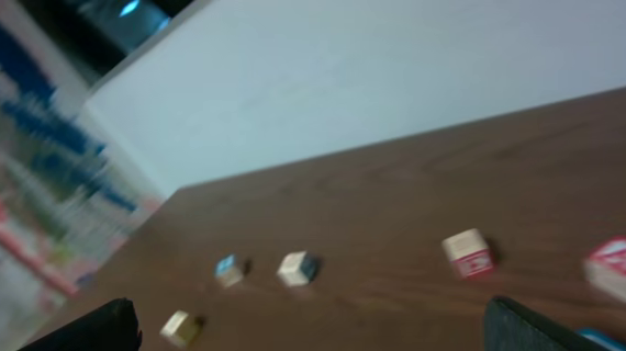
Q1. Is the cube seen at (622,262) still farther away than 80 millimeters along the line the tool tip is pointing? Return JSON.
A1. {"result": true}

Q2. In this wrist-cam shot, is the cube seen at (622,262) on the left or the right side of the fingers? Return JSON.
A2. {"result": "right"}

